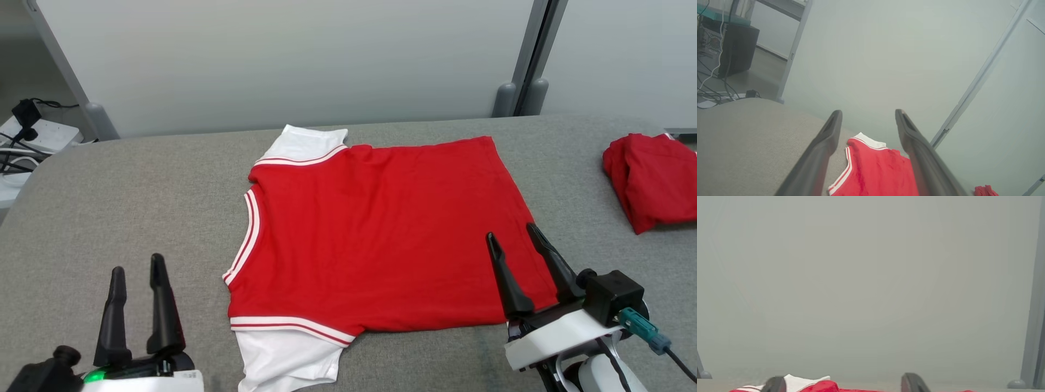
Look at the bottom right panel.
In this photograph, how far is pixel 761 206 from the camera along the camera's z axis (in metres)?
0.734

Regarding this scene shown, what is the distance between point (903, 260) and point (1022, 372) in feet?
1.271

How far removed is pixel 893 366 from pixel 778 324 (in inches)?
13.49

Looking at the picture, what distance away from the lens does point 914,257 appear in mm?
694

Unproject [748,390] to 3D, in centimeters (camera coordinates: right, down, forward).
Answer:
(-19.6, 15.2, 42.5)

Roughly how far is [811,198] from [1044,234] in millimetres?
497

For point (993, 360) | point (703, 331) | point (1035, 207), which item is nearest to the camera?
point (1035, 207)

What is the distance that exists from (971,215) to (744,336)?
66.7 cm

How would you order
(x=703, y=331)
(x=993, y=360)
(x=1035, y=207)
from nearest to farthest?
(x=1035, y=207)
(x=993, y=360)
(x=703, y=331)

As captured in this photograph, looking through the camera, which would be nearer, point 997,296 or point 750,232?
point 997,296

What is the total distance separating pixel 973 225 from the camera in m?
0.660

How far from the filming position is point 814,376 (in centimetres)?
80.6

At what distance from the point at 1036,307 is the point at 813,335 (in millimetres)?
536

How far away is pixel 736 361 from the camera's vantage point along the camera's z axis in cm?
85.3

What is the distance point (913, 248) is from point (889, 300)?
129 mm

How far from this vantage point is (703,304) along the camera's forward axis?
2.724 ft

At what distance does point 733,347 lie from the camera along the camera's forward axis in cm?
84.5

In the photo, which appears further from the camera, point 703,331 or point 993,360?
point 703,331

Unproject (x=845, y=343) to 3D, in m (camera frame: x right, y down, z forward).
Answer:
(-0.071, 0.132, 0.768)

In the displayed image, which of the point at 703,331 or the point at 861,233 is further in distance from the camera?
the point at 703,331

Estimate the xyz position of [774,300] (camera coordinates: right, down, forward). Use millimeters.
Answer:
(-265, 17, 781)

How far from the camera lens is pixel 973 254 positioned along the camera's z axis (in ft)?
2.201

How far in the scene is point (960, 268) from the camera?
680mm
